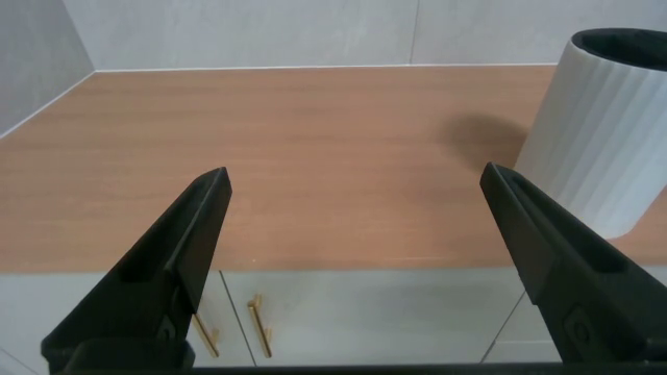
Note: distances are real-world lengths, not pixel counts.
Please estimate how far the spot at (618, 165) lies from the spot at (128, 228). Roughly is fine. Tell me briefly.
approx 53 cm
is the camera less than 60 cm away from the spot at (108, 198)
Yes.
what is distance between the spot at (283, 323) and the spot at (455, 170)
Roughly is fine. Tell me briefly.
About 33 cm.
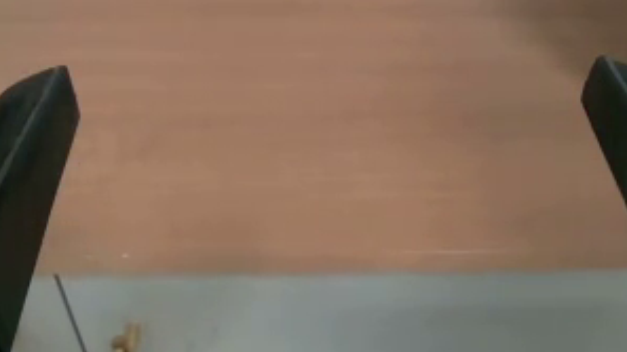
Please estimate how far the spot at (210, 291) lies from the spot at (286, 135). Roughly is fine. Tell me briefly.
approx 11 cm
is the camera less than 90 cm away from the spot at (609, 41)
Yes.
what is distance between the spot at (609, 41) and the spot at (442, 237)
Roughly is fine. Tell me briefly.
About 25 cm.
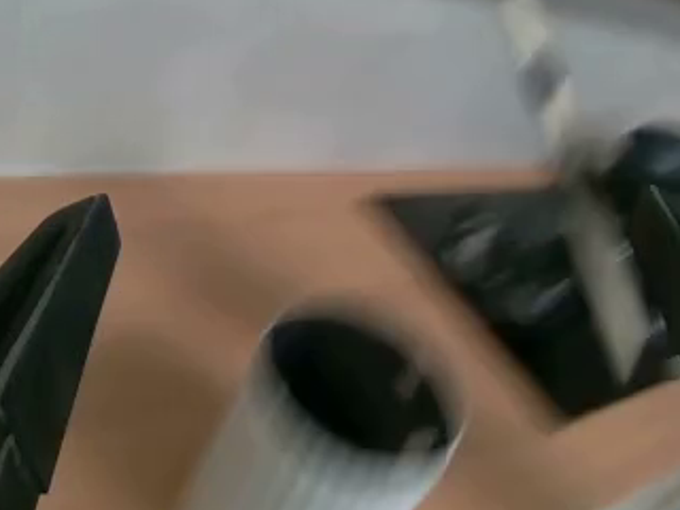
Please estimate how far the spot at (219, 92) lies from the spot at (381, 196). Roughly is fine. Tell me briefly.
approx 29 cm
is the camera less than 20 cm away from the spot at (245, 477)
No.
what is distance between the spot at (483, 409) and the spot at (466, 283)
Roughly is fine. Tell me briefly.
About 21 cm.
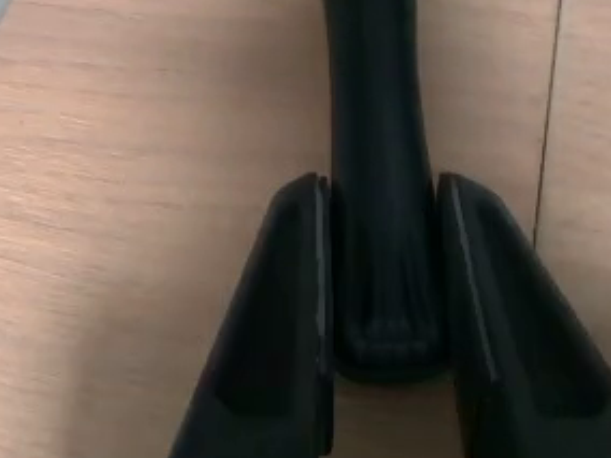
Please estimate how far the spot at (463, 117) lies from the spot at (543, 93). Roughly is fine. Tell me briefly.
approx 2 cm
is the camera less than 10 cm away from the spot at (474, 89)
No.
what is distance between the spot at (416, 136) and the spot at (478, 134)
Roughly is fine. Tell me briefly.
About 2 cm.
